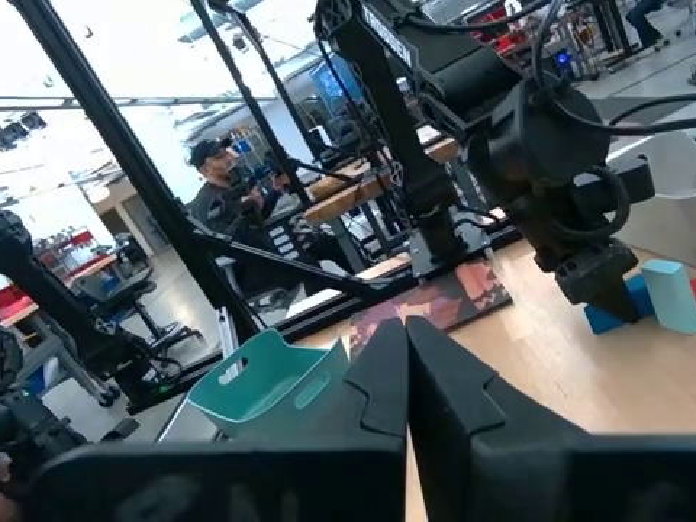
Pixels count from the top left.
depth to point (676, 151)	54.6 centimetres
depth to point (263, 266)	75.1 centimetres
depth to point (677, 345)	36.2 centimetres
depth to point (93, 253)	458.4 centimetres
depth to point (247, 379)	63.4 centimetres
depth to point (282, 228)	211.6 centimetres
